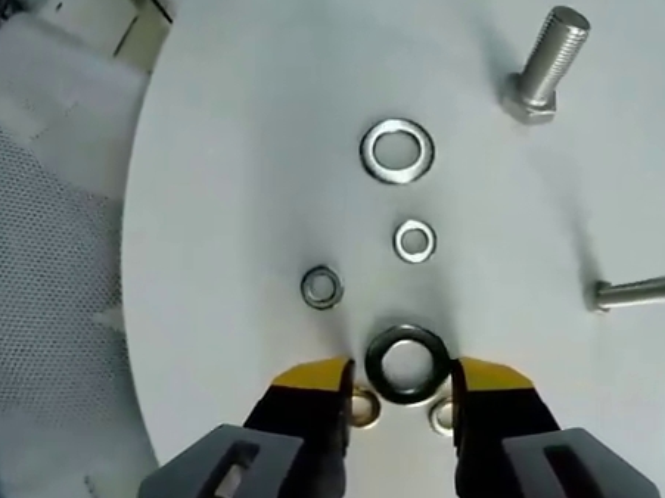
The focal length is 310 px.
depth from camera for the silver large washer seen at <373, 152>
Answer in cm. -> around 14.4 centimeters
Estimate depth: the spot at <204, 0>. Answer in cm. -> around 21.2 centimeters
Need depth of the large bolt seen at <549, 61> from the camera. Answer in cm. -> around 9.1 centimeters
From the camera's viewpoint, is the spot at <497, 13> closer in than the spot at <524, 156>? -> no
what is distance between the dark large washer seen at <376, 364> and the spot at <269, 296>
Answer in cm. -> around 5.6 centimeters
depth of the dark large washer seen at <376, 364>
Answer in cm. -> around 12.4 centimeters
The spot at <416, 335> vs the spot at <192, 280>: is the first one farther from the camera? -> no
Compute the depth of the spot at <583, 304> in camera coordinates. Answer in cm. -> around 10.9 centimeters
